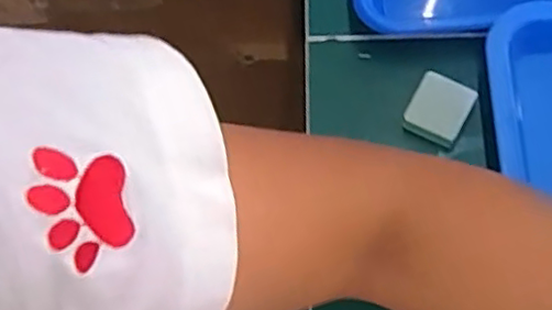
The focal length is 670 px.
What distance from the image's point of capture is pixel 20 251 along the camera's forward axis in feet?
0.62

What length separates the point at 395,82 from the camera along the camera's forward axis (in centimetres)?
46.0

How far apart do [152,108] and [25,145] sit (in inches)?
1.62

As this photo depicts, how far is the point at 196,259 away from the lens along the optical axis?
22.7cm

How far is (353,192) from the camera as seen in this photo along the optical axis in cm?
28.0

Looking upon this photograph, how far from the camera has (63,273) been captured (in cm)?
20.0

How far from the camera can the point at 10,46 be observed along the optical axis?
0.21m

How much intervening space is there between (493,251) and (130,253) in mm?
153

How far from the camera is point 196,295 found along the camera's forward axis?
0.23 meters

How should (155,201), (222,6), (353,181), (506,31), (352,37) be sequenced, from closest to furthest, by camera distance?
(155,201)
(353,181)
(506,31)
(352,37)
(222,6)

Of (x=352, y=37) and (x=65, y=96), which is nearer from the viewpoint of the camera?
(x=65, y=96)

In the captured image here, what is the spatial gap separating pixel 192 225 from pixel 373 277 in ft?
0.33

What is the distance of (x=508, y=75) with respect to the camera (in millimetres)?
443

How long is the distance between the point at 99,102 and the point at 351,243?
4.63 inches

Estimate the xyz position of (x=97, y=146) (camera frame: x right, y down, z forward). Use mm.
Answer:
(-51, -2, 210)

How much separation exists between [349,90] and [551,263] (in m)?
0.22

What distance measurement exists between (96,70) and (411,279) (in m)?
0.16

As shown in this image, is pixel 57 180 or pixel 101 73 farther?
pixel 101 73

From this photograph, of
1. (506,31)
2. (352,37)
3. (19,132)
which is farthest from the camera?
(352,37)

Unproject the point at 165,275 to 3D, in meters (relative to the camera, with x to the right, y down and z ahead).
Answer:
(-0.034, 0.039, 0.221)

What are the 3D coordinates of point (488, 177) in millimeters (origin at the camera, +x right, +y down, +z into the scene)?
(96, 10, 293)

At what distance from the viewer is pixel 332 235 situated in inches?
10.93

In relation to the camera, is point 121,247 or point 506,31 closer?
point 121,247
